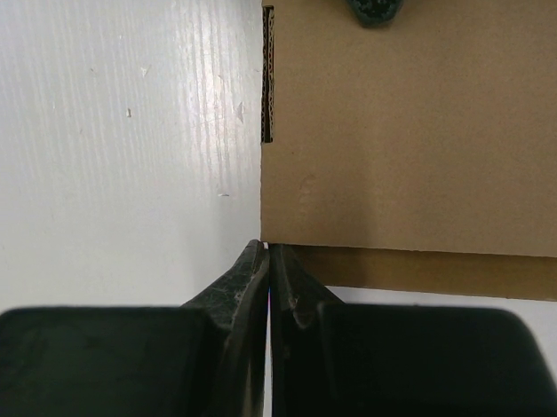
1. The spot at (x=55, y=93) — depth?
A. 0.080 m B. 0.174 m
B
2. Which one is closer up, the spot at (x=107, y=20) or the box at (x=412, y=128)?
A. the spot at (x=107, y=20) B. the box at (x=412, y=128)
B
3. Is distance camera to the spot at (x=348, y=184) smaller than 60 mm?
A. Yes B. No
B
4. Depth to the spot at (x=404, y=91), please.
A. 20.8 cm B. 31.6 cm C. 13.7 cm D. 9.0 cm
C
